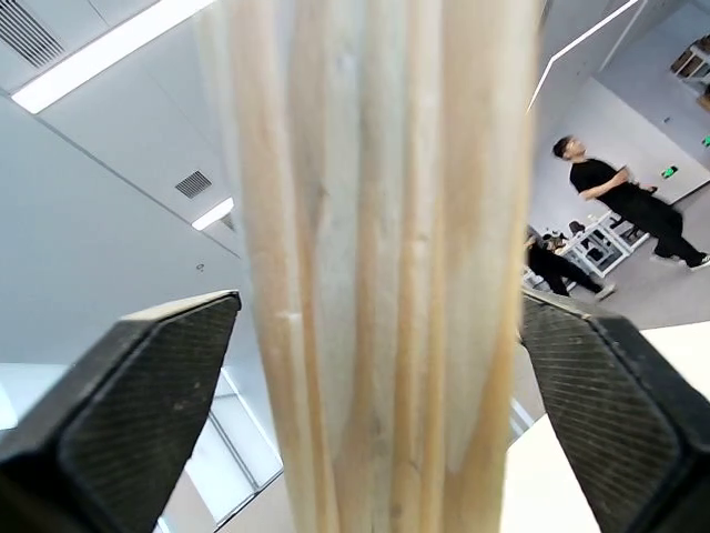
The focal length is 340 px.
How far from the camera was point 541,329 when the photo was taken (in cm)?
8.1

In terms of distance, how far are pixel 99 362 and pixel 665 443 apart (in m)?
0.09

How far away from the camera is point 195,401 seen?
0.254 feet

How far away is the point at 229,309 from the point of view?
0.10 meters

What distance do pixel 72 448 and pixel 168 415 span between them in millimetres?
22

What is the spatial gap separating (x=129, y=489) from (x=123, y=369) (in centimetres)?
2.0

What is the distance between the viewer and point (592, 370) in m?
0.07

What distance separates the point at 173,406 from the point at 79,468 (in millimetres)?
23

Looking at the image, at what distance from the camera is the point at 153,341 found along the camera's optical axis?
0.06 metres

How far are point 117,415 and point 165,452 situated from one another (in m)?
0.02

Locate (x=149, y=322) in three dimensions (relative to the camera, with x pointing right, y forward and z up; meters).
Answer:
(-0.043, 0.066, -0.008)

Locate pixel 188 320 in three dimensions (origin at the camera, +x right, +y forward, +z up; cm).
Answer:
(-4.0, 7.4, -0.9)

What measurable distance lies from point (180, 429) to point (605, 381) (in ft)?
0.28

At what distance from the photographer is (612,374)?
60 mm

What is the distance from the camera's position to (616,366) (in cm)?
6.0

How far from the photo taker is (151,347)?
0.205 feet

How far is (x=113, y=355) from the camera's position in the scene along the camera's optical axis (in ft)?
0.19

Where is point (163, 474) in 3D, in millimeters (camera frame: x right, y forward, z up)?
(-41, 66, -38)
